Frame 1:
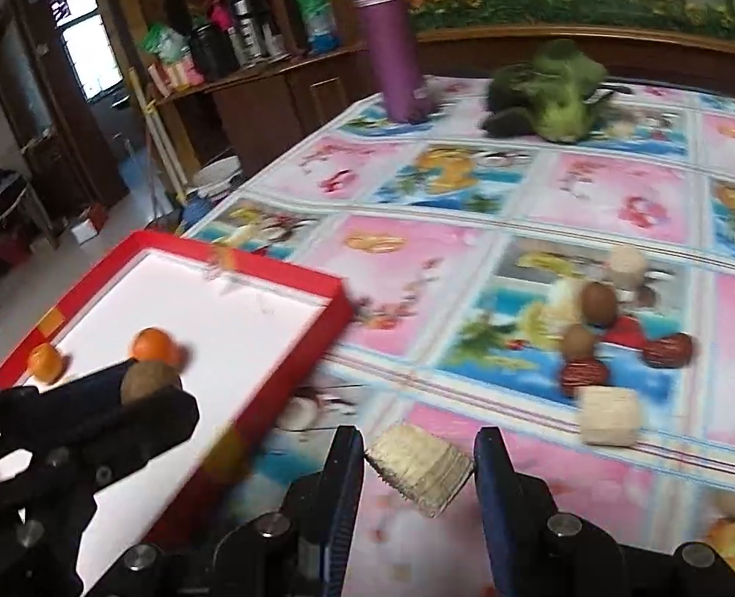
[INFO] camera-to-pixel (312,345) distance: 24.4 cm
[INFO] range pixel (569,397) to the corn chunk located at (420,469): 11.9 cm
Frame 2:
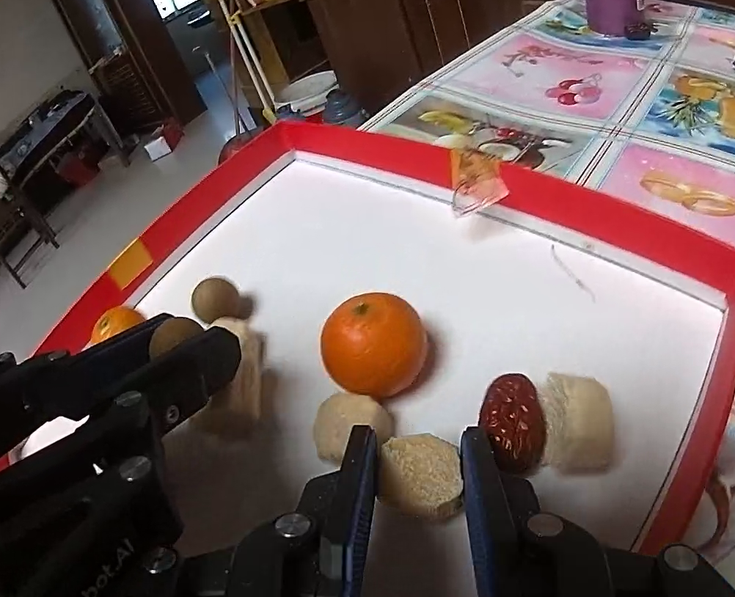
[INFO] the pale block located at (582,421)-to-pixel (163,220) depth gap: 12.2 cm
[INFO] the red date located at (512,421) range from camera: 11.4 cm
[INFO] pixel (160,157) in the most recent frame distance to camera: 278.2 cm
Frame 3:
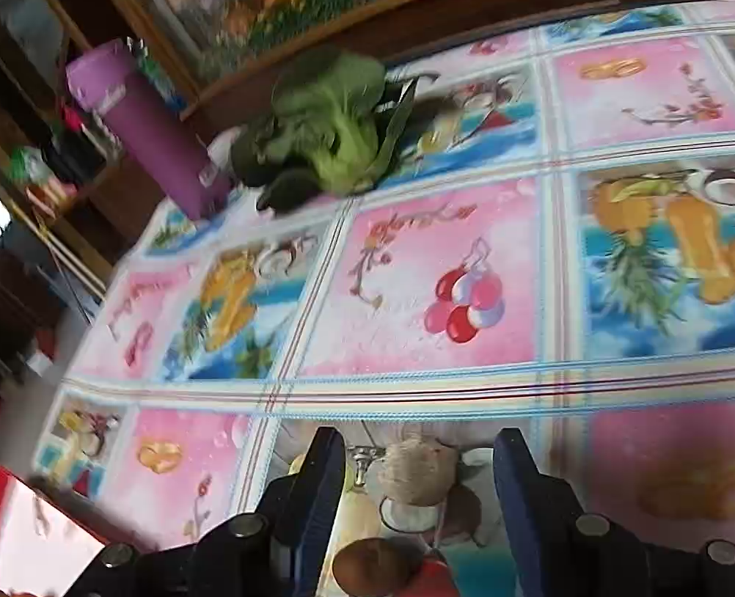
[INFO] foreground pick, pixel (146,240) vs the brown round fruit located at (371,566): The brown round fruit located at (371,566)
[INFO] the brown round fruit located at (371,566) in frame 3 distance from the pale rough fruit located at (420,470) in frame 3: 3.7 cm
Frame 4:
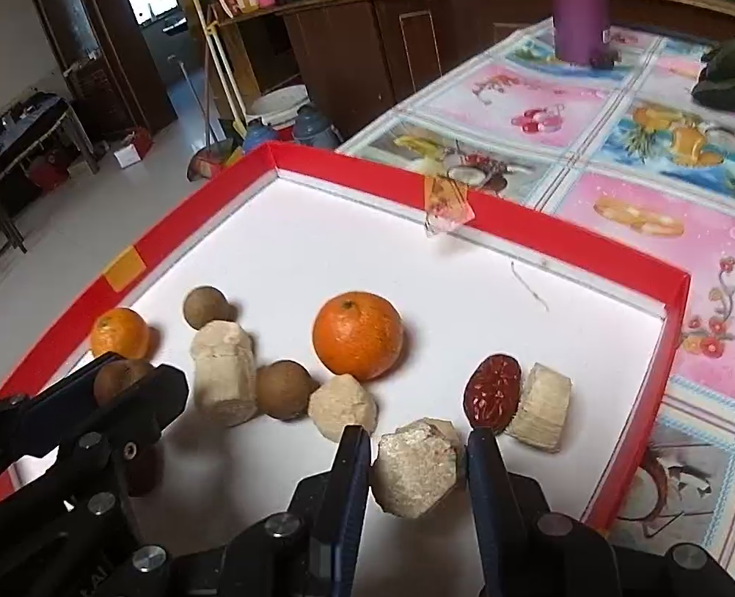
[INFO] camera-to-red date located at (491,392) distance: 14.3 cm
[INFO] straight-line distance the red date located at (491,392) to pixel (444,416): 2.1 cm
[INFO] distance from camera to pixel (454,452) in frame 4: 10.6 cm
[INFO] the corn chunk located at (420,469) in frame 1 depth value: 10.5 cm
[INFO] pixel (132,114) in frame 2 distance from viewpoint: 339.9 cm
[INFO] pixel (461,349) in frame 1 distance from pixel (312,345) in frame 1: 8.0 cm
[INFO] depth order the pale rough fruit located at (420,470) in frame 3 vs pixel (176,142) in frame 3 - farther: Pixel (176,142) in frame 3
